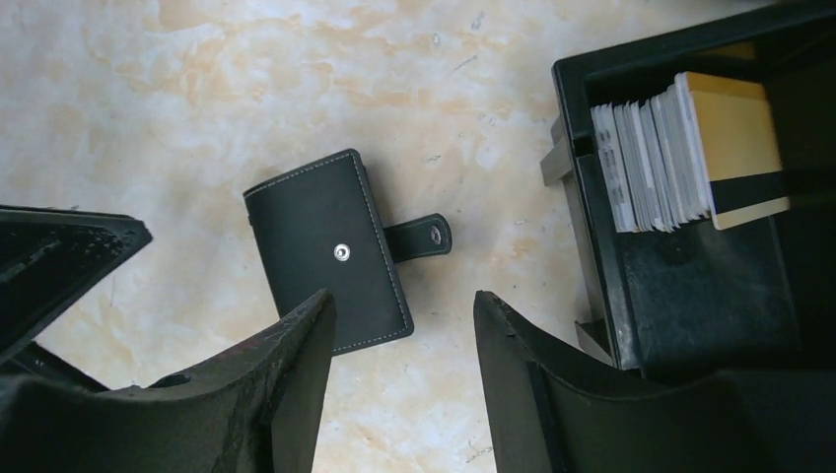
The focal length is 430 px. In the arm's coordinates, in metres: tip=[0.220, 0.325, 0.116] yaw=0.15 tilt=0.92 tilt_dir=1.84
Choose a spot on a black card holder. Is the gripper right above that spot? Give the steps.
Black card holder: pixel (329, 248)
Going straight down, the gripper lands at: (435, 282)
Error right in the image ≈ -0.055 m
Error up in the image ≈ 0.019 m
Image right, in the arm's axes = (cos(yaw), sin(yaw)) = (cos(0.15), sin(0.15)) = (0.989, 0.149)
Image up, in the arm's axes = (-sin(yaw), cos(yaw)) = (-0.149, 0.989)
Move = error right × image right + error up × image up = -0.055 × (0.989, 0.149) + 0.019 × (-0.149, 0.989) = (-0.057, 0.011) m
Goal = tip + move = (0.220, 0.325) + (-0.057, 0.011) = (0.163, 0.336) m
Distance to move = √((-0.057)² + 0.011²) = 0.058 m
Lined up (within 0.02 m)? 0.058 ≥ 0.02, so no
